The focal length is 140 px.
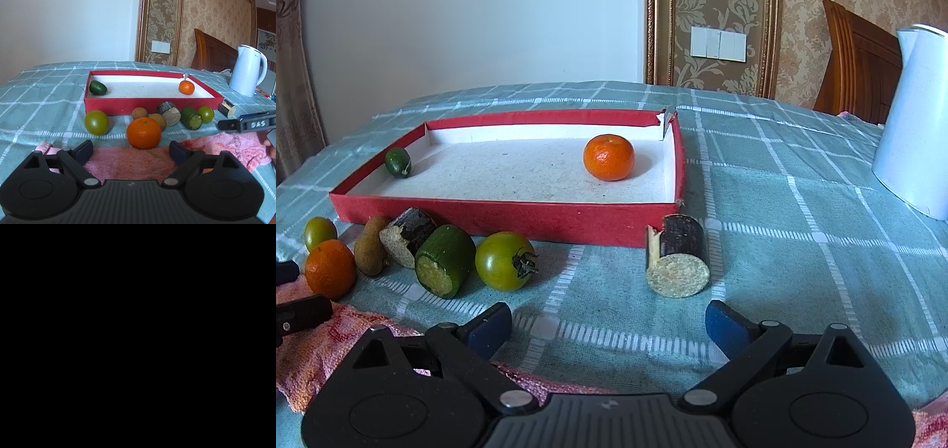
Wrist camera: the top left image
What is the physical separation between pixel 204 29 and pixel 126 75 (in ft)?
4.292

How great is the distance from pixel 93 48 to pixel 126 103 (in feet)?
2.589

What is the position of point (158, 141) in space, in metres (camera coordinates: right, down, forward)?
(0.025, 0.036, 0.164)

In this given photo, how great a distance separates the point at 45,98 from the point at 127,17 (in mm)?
866

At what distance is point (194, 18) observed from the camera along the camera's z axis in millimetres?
1012

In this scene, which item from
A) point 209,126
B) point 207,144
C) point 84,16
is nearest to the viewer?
point 207,144

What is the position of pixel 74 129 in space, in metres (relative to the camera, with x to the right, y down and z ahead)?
(-0.094, 0.027, 0.186)

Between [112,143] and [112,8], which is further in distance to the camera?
[112,8]

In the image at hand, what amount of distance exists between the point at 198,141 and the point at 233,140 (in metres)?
0.073

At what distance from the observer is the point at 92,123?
0.550ft

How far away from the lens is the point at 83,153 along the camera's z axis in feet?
0.377

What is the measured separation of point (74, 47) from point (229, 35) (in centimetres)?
191.5

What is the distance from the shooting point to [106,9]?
71.6 centimetres

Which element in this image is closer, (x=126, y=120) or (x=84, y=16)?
(x=126, y=120)

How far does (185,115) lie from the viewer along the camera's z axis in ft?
0.720

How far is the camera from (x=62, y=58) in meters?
0.757

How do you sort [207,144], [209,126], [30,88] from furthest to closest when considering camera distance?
[30,88], [209,126], [207,144]

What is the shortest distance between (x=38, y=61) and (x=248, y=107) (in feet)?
3.767

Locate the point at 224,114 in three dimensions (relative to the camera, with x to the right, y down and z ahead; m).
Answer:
(0.206, 0.007, 0.280)

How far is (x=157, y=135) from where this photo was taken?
0.531ft

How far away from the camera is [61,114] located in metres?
0.214

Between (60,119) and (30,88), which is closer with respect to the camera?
(60,119)

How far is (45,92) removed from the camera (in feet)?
0.933
